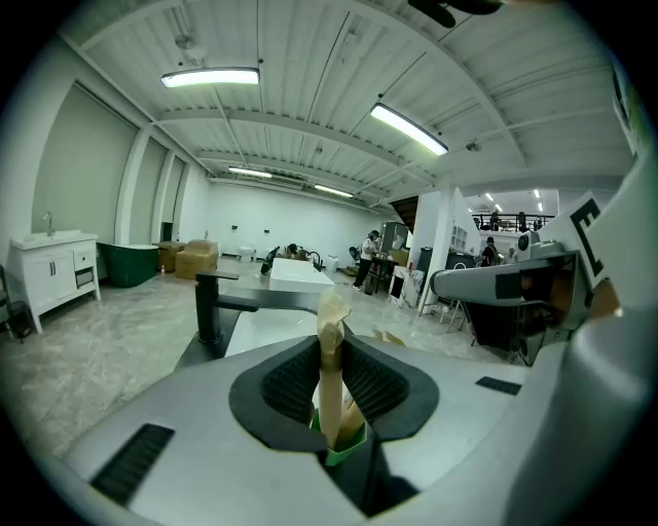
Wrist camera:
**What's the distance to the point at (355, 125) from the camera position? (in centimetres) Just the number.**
208

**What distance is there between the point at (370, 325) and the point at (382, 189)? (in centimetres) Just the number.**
412

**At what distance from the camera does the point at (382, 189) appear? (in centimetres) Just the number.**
456

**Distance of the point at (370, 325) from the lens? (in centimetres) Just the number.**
237

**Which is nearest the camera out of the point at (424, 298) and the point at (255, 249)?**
point at (424, 298)

